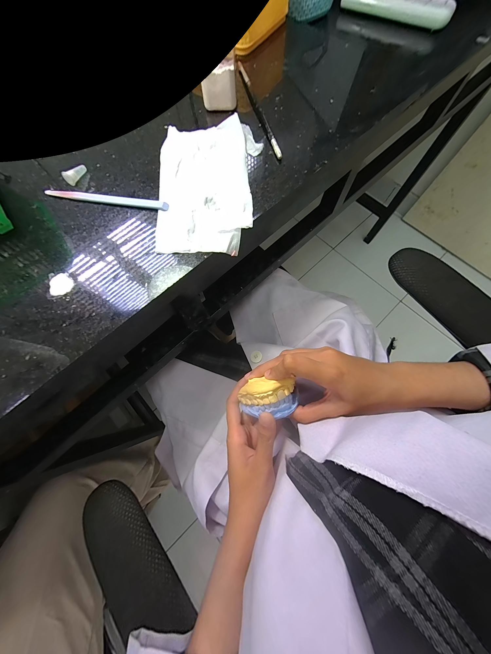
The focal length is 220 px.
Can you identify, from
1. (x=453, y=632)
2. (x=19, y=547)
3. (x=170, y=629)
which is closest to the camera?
(x=453, y=632)

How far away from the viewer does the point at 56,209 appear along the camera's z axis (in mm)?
233

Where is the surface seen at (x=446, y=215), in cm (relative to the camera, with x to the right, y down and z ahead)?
(89.5, -49.5, 96.5)

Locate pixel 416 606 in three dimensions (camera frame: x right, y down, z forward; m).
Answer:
(0.089, 0.145, 0.113)

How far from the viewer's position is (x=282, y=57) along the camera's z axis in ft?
1.19

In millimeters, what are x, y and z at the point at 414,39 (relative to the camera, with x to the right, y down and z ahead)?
(283, -482, 364)

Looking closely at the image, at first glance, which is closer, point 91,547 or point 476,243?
point 91,547

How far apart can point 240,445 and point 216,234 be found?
222mm

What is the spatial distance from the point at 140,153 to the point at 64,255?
14.9cm

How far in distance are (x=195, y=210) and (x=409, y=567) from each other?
312 millimetres

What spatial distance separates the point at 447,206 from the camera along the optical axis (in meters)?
0.95

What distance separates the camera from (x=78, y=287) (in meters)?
0.20

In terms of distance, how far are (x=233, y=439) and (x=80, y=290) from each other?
214mm

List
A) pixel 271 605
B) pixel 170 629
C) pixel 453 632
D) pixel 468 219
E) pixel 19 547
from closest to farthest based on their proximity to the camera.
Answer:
1. pixel 453 632
2. pixel 271 605
3. pixel 170 629
4. pixel 19 547
5. pixel 468 219

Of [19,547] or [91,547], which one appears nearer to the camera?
[91,547]

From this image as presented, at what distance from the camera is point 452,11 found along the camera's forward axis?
0.33 meters

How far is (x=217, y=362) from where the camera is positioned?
39.1 cm

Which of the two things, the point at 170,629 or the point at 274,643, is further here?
the point at 170,629

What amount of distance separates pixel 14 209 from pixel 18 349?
6.47 inches

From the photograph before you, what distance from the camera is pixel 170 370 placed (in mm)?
390

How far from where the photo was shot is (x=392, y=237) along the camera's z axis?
3.952 feet

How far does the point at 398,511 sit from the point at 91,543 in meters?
0.33

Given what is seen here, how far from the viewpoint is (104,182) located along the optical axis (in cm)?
24.4
